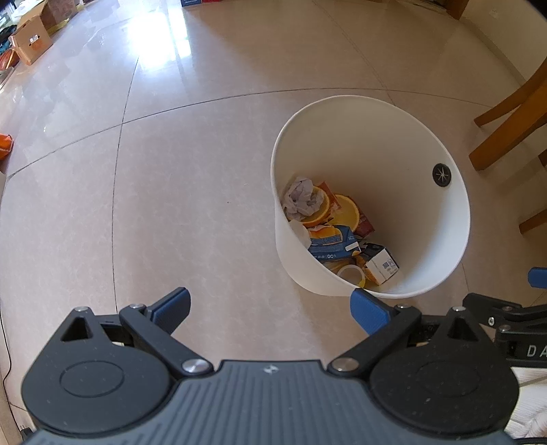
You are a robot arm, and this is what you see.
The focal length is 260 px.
farther object (the spot at pixel [423, 45] | the spot at pixel [125, 177]): spot at pixel [423, 45]
the spot at pixel [282, 89] → the spot at pixel [449, 93] length (mm): 601
the spot at pixel [109, 117] to the spot at pixel [434, 344] straight line (mm): 754
camera-to-spot at pixel [178, 361] distance (mm): 62
3D distance between the spot at pixel [125, 177] and the spot at pixel [423, 45] (mm): 1211
